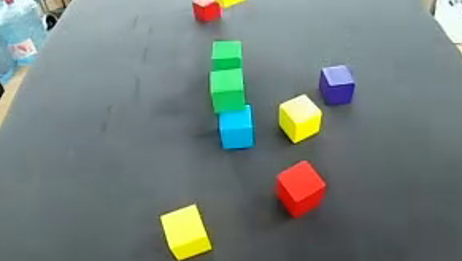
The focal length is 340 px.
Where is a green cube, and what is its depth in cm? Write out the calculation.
Location: (224, 83)
Opposite edges: (225, 70), (229, 111)
Size in the image = √((229 − 225)² + (111 − 70)²) = 41 px
Physical size ≈ 4.0 cm
Distance from the camera = focal length × physical size ÷ size in the image = 340 × 4.0 ÷ 41 = 33.2 cm
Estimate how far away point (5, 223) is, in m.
0.291
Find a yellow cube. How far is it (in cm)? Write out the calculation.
Location: (186, 234)
Opposite edges: (177, 211), (193, 254)
Size in the image = √((193 − 177)² + (254 − 211)²) = 46 px
Physical size ≈ 3.7 cm
Distance from the camera = focal length × physical size ÷ size in the image = 340 × 3.7 ÷ 46 = 27.3 cm
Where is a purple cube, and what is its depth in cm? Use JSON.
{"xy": [334, 83], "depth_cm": 33.9}
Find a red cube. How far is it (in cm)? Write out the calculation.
Location: (299, 183)
Opposite edges: (285, 169), (313, 206)
Size in the image = √((313 − 285)² + (206 − 169)²) = 46 px
Physical size ≈ 3.9 cm
Distance from the camera = focal length × physical size ÷ size in the image = 340 × 3.9 ÷ 46 = 28.8 cm
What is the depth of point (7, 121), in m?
0.386
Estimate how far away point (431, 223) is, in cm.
26.9
